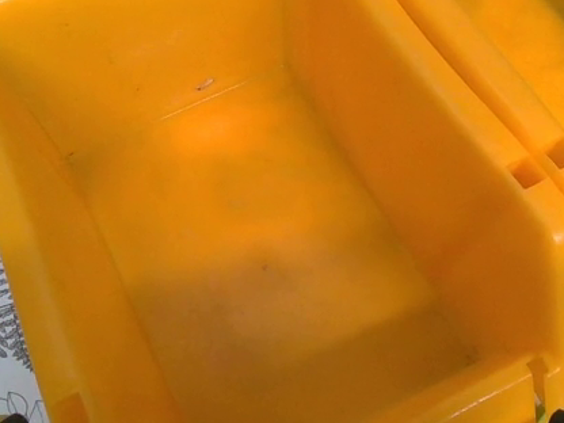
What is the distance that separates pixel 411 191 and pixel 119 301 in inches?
4.06

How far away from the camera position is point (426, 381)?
176 millimetres

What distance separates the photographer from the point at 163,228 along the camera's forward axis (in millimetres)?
203

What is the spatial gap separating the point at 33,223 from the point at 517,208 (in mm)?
114

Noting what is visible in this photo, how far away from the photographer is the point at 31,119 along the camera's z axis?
7.22 inches

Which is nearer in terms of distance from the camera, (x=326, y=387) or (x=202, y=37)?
(x=326, y=387)

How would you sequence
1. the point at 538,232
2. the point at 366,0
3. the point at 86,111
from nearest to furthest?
1. the point at 538,232
2. the point at 366,0
3. the point at 86,111

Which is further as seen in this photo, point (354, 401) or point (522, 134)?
point (354, 401)

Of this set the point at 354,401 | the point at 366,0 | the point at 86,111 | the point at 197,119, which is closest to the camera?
the point at 366,0

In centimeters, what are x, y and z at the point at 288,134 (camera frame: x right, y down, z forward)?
(0.2, -3.1, 21.9)

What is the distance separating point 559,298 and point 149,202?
0.481 feet

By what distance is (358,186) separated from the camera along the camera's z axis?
20.8 centimetres

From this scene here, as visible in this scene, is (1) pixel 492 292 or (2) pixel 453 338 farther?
(2) pixel 453 338

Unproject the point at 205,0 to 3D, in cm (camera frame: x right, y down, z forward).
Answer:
(-2.8, -7.6, 19.5)

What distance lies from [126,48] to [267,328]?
0.113 metres

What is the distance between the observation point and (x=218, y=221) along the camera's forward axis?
20.4 centimetres

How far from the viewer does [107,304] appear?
15.6cm

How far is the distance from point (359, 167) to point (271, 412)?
0.097m

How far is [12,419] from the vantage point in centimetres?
8.6

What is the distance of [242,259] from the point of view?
19.7 cm

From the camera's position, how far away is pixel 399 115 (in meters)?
0.160

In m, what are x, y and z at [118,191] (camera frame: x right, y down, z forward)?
(-0.065, -0.008, 0.210)

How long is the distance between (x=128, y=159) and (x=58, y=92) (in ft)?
0.122
